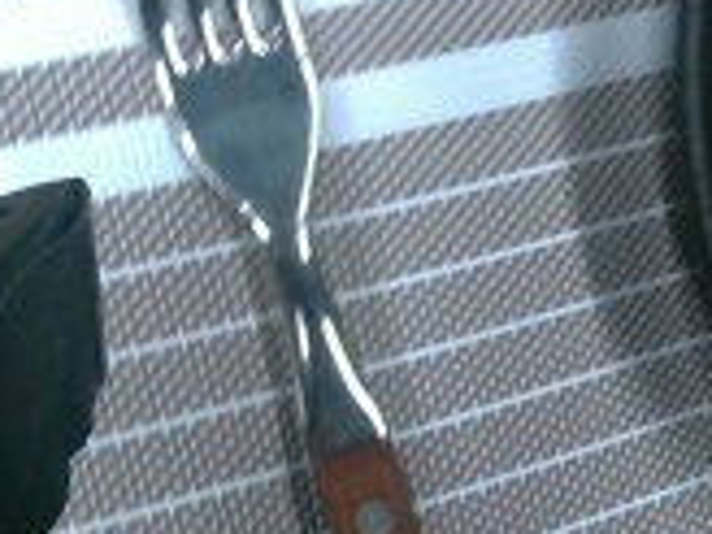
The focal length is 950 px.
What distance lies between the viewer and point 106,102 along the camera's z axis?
148 mm

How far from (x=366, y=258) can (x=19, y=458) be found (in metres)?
0.087

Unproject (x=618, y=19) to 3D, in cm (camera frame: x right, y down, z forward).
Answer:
(4.7, -4.4, 16.5)

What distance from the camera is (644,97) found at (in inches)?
6.58

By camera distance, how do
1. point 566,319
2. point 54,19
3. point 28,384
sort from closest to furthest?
point 28,384 → point 54,19 → point 566,319

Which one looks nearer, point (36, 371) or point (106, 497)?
point (36, 371)

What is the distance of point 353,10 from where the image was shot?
0.155 metres

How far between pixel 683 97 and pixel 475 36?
37 millimetres

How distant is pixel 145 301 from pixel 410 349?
0.045 meters

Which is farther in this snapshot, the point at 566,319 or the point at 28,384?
the point at 566,319

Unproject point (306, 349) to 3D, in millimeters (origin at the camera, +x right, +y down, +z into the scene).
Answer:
(-8, 13, 158)

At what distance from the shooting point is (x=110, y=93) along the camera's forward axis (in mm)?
148

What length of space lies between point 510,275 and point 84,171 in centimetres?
7.4

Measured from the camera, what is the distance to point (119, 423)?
15.6cm

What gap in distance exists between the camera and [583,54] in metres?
0.164

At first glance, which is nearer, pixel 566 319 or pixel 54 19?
pixel 54 19

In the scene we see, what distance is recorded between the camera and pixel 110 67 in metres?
0.148

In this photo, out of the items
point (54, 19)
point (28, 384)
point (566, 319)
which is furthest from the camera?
point (566, 319)

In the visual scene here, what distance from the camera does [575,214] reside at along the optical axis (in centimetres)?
16.7

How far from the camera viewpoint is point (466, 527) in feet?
0.559

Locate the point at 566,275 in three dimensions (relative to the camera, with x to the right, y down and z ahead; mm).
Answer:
(38, 1, 168)

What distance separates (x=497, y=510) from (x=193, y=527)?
0.052m
